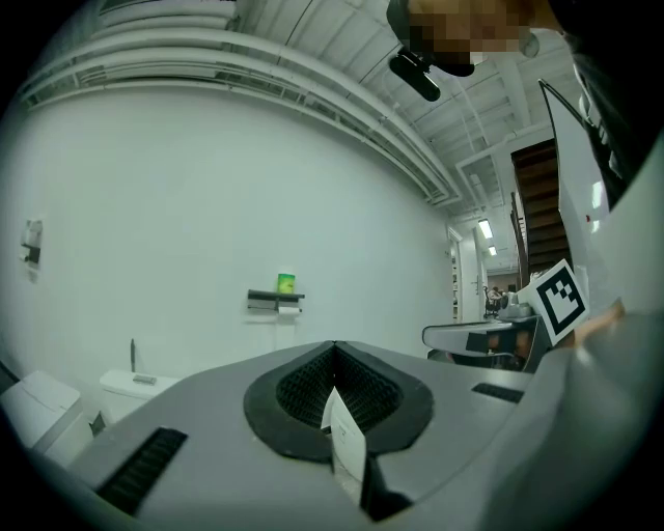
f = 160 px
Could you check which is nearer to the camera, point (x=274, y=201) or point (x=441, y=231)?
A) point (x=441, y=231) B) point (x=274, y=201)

B)

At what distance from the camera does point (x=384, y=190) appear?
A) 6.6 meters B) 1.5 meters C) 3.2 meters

B)

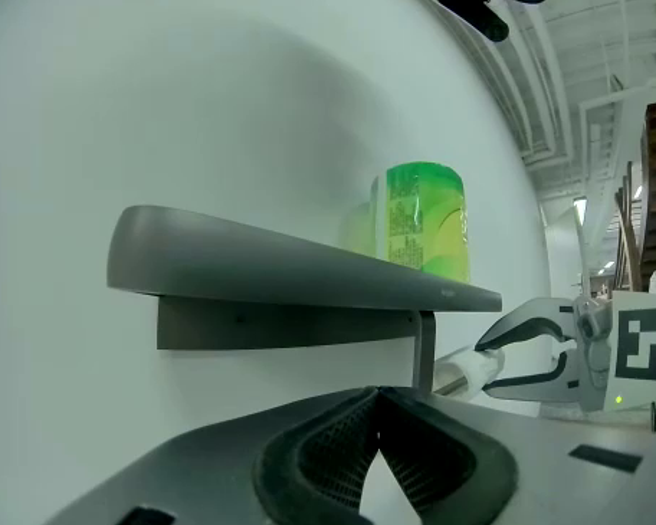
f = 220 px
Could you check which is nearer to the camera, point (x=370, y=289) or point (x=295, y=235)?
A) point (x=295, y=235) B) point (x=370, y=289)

B)

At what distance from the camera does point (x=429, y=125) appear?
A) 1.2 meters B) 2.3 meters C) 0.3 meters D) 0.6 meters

C)

